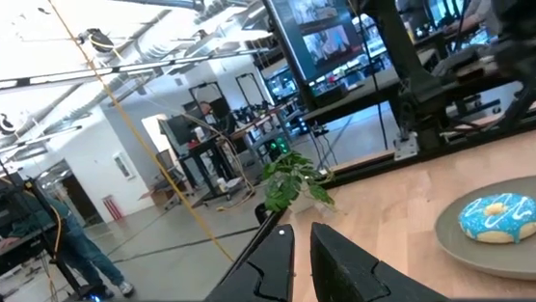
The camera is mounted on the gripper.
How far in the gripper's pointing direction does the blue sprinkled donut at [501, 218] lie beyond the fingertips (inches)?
9.0in more.
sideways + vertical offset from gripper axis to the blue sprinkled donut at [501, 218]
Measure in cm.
The in-plane displacement from the gripper axis to the blue sprinkled donut at [501, 218] amounts to 26.2cm to the right and 11.4cm down.
